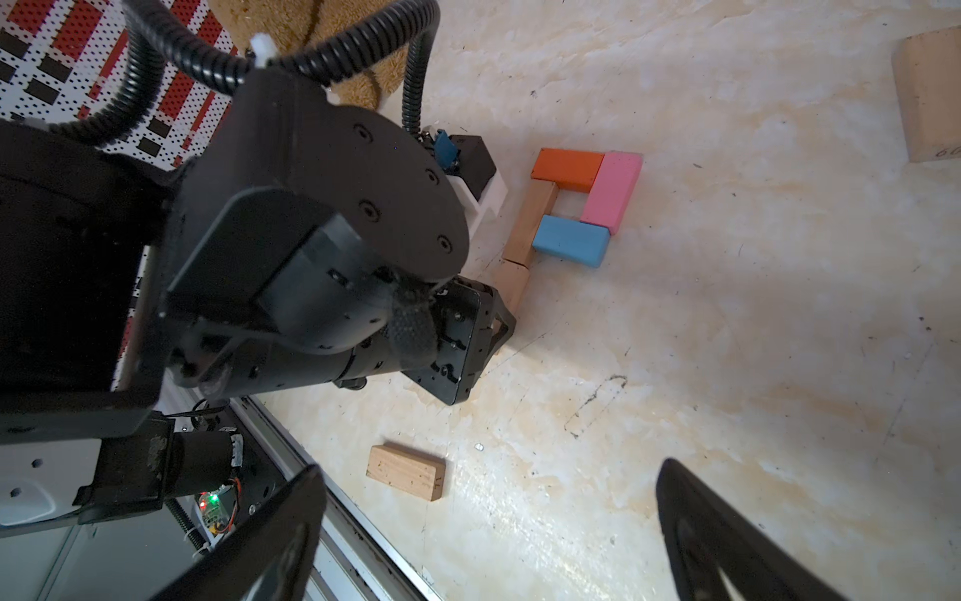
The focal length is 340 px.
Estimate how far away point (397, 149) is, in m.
0.111
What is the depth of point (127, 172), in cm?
11.4
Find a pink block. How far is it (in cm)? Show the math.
Location: (618, 172)
Edges: (598, 225), (626, 153)
Size in pixels = √((626 - 598)² + (225 - 153)²) = 77 px
Physical size ≈ 6.0 cm
Distance = focal length · physical size / size in pixels = 340 · 6.0 / 77 = 26.5 cm
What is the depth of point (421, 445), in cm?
30.6
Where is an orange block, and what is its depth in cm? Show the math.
Location: (568, 168)
Edges: (535, 163), (596, 173)
Size in pixels = √((596 - 535)² + (173 - 163)²) = 62 px
Physical size ≈ 5.7 cm
Distance = focal length · physical size / size in pixels = 340 · 5.7 / 62 = 31.3 cm
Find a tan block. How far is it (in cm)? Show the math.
Location: (542, 191)
Edges: (514, 263), (546, 181)
Size in pixels = √((546 - 514)² + (263 - 181)²) = 88 px
Physical size ≈ 7.6 cm
Distance = focal length · physical size / size in pixels = 340 · 7.6 / 88 = 29.4 cm
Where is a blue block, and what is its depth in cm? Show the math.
Location: (575, 241)
Edges: (538, 229), (605, 249)
Size in pixels = √((605 - 538)² + (249 - 229)²) = 70 px
Physical size ≈ 5.9 cm
Distance = focal length · physical size / size in pixels = 340 · 5.9 / 70 = 28.7 cm
